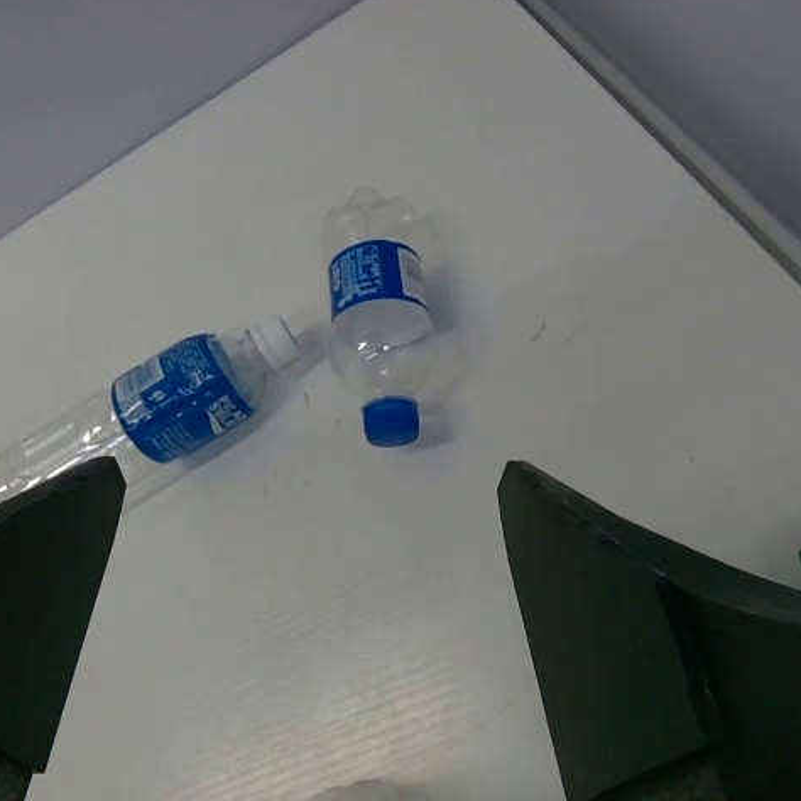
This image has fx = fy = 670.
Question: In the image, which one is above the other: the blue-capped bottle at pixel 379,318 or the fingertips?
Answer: the blue-capped bottle at pixel 379,318

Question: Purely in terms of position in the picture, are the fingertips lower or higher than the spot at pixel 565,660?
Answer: higher

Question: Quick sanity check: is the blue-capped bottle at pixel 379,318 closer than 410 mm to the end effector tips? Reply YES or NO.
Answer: YES

